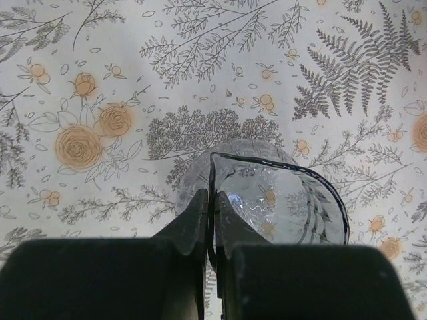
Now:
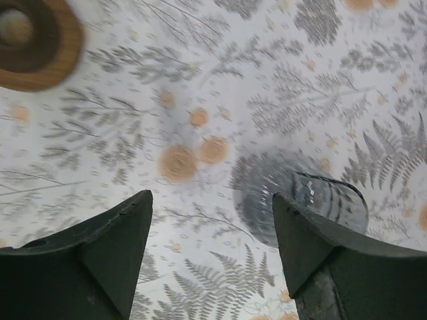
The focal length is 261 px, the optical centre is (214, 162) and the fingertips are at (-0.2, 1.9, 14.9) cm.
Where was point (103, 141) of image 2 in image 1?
out of view
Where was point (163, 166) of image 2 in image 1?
[61, 154]
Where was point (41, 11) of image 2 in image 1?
out of view
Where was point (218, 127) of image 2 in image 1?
[113, 91]
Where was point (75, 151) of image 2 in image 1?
out of view
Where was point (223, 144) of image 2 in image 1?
[126, 109]
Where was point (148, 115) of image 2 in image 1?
[21, 98]
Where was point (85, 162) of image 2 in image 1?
out of view
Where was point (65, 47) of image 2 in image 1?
out of view
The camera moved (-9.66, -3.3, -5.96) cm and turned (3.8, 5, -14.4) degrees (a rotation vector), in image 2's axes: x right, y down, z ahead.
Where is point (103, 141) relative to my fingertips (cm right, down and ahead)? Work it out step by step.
Same point in image 1: out of view, so can't triangulate
Estimated depth ~ 26.2 cm
Right of the camera = (x - centre x) * depth / focal length = (103 - 214) * 26.2 / 261 = -11.1 cm
Down from the camera = (y - centre y) * depth / focal length = (141 - 162) * 26.2 / 261 = -2.1 cm
From the fingertips = (right, down, depth) - fingertips = (-11.1, -2.1, 26.2) - (-0.2, 1.9, 14.9) = (-10.9, -4.0, 11.3) cm
Between the fingers? no
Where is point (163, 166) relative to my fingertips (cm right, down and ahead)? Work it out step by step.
Same point in image 1: (61, 154)
Lens distortion: small
With the camera's turn undone = (61, 154) rotated by (-3.8, -5, 14.4) degrees = (35, 128)
Shift in x = 35 - 163 = -128 px
Pixels from centre = 35 - 214 = -179 px
Depth = (focal length * move right - pixels from centre * move ahead) / shift = (261 * (-9.66) - (-179) * (-5.96)) / (-128) = (-2521.26 - 1066.84) / (-128) = -3588.1 / (-128) = 28.0 cm
Right of the camera = (x - centre x) * depth / focal length = (163 - 214) * 28.0 / 261 = -5.5 cm
Down from the camera = (y - centre y) * depth / focal length = (166 - 162) * 28.0 / 261 = 0.4 cm
From the fingertips = (right, down, depth) - fingertips = (-5.5, 0.4, 28.0) - (-0.2, 1.9, 14.9) = (-5.3, -1.5, 13.1) cm
Between the fingers? no
